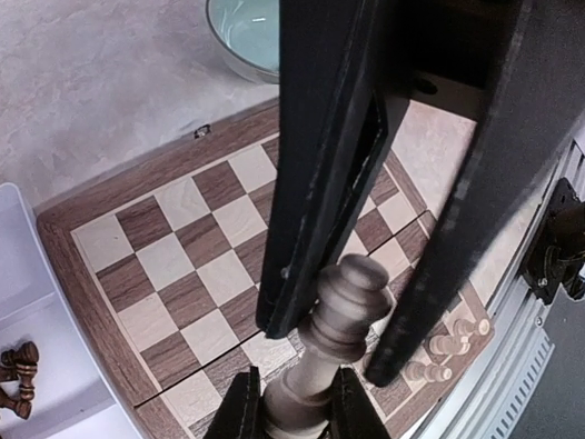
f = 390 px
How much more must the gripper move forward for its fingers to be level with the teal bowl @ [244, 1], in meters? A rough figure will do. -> Estimated 0.30m.
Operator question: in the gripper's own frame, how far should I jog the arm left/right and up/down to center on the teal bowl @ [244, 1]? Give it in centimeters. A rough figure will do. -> Shift 4cm to the left and 10cm up.
